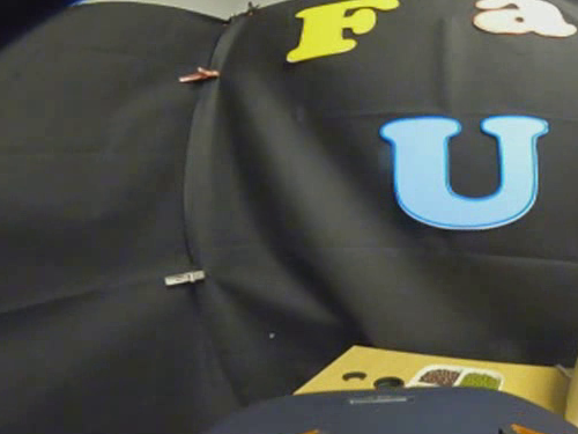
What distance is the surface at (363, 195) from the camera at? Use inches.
30.9 in or so.
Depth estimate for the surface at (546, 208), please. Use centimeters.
58.0 cm or so.
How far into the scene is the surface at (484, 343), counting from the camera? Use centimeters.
64.8 cm from the camera.
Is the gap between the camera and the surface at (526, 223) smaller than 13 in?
Nope
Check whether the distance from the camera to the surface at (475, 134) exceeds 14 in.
Yep
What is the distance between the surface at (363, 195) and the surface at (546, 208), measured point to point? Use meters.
Estimated: 0.381 m.
